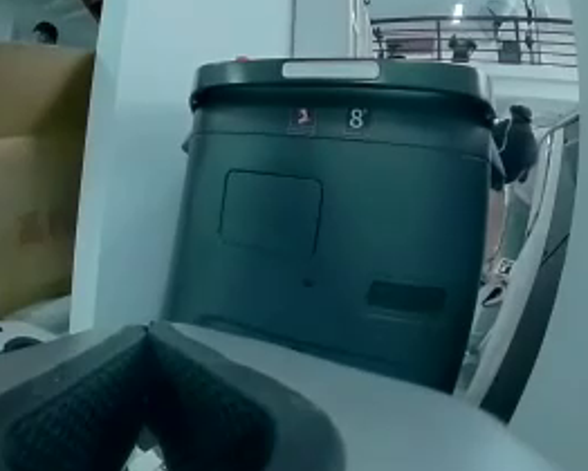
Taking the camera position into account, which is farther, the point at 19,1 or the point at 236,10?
the point at 19,1

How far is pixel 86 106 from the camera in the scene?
2.350 feet

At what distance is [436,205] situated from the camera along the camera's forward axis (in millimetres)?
520

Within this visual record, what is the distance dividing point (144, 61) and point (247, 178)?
1.270 feet

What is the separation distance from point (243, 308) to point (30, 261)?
578 mm

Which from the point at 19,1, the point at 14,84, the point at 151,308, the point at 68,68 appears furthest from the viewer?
the point at 19,1

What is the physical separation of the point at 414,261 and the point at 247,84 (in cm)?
36.0

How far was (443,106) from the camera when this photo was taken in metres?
0.48

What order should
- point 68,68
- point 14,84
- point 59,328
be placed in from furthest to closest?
1. point 59,328
2. point 68,68
3. point 14,84

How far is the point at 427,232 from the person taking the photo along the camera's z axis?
527mm

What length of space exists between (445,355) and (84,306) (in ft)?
2.29

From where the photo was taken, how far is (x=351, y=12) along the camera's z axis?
1352 millimetres

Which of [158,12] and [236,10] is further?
[236,10]

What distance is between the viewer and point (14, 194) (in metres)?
0.61

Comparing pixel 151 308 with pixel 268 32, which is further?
pixel 268 32

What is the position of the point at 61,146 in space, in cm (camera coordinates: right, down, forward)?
(-59.0, -21.6, 71.0)

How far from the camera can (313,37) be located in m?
1.36

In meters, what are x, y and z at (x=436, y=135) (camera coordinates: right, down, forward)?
(0.212, -0.133, 0.499)

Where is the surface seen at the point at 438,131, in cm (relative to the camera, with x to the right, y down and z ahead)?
(21.6, -14.0, 49.8)

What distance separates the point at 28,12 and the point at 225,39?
3.83 metres

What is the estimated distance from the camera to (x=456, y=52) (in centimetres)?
430.4

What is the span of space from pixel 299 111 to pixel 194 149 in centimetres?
20.6

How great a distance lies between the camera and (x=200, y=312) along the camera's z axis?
60.5 cm
